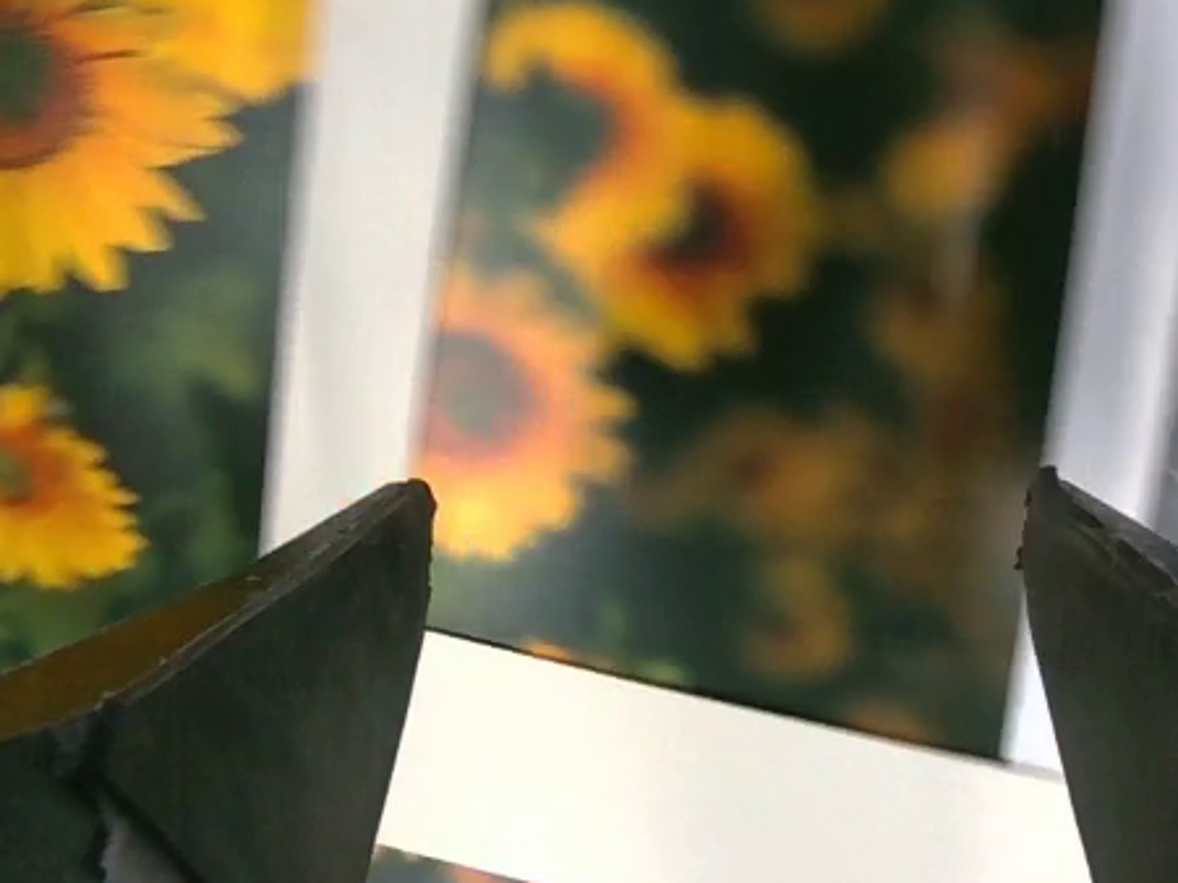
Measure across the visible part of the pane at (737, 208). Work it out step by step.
Physical span: about 9.8 cm
Edge pixels: (462, 172), (1066, 252)
Span in the image = sqrt((1066 - 462)^2 + (252 - 172)^2) = 609 px
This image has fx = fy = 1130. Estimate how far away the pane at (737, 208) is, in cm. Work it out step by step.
Distance = focal length * physical span / span in the image = 1130 * 9.8 / 609 = 18.2 cm
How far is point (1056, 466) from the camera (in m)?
0.19
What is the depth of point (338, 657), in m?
0.11
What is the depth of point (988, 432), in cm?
18.9
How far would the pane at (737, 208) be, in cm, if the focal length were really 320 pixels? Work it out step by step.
Distance = focal length * physical span / span in the image = 320 * 9.8 / 609 = 5.1 cm
